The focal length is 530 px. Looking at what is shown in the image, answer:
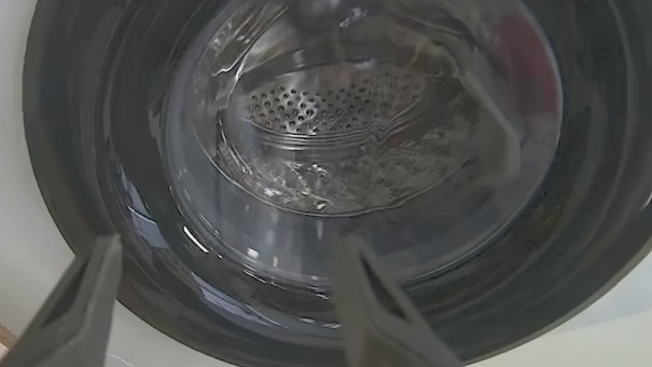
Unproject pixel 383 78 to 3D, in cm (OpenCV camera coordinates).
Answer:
(4.2, -8.1, 41.7)

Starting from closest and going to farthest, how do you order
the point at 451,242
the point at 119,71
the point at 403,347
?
the point at 403,347 → the point at 119,71 → the point at 451,242

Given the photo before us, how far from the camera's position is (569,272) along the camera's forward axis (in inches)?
18.58

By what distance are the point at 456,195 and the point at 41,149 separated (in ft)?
1.132

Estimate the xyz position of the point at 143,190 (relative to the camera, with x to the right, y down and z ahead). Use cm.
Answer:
(-15.2, 0.6, 41.8)

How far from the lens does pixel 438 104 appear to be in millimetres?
429

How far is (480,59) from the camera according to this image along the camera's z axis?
39.6 cm

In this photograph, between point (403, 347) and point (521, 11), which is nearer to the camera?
point (403, 347)

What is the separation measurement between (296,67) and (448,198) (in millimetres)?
179

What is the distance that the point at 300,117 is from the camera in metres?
0.435

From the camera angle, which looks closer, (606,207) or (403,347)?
(403,347)

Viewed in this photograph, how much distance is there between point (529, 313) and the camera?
19.50 inches

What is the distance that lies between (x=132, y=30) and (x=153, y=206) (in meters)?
0.156

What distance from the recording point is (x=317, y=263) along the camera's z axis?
50.7cm

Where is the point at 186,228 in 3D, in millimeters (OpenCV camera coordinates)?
(-123, 40, 450)

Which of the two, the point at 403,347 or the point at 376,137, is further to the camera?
the point at 376,137

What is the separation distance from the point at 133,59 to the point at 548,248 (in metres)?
0.362

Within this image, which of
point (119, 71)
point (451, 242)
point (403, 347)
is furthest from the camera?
point (451, 242)

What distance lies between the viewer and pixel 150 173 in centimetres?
41.6

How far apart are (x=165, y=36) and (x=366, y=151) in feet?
0.648

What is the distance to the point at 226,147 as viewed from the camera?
17.27 inches

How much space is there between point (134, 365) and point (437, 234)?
0.375 meters

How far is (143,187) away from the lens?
417 mm
